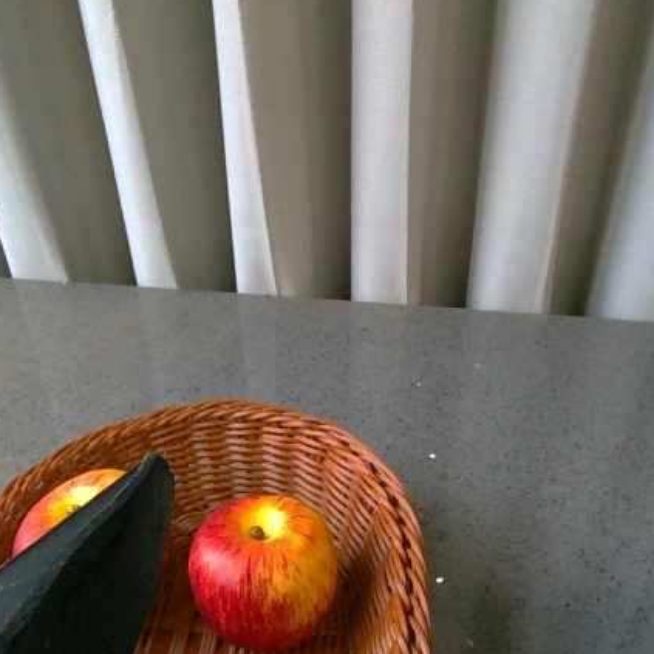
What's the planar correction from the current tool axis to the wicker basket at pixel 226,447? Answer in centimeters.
Left by 9.7 centimeters / down by 19.1 centimeters
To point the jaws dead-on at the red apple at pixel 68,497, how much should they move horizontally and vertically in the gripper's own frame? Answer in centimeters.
Left by 16.5 centimeters / down by 16.3 centimeters
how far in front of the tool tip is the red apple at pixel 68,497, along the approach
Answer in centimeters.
16.6 centimeters
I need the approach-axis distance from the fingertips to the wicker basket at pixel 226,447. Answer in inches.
9.5 inches
